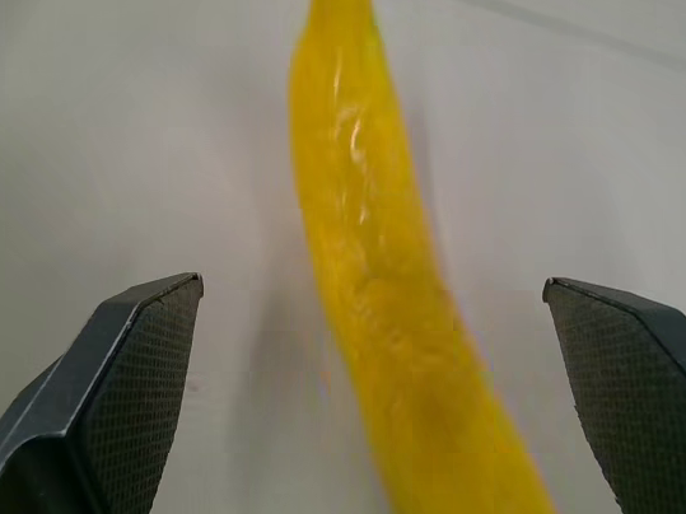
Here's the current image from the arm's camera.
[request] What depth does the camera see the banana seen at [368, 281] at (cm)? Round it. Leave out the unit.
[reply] 13
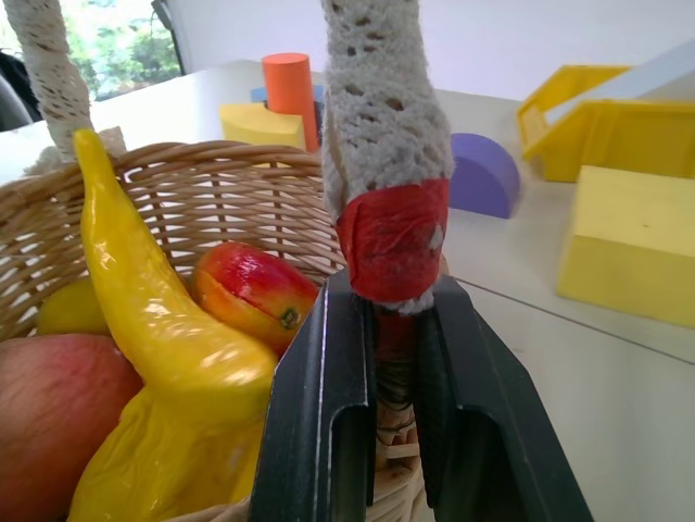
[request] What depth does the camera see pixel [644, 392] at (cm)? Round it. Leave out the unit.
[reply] 21
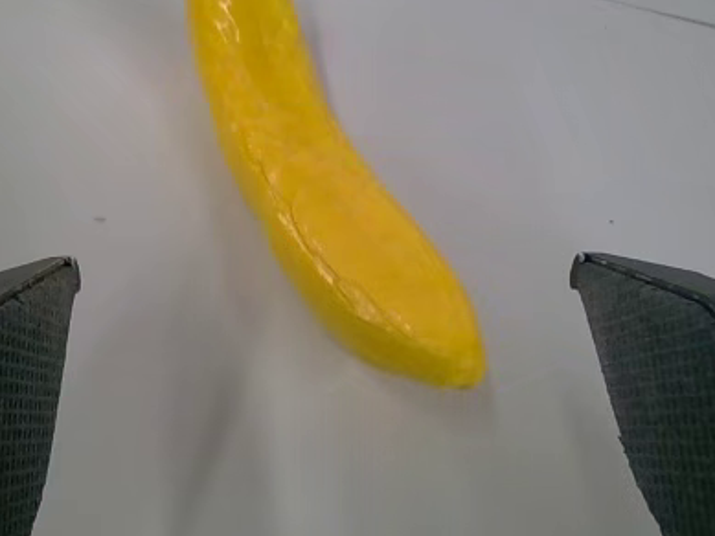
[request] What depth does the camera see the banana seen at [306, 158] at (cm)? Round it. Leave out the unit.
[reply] 18
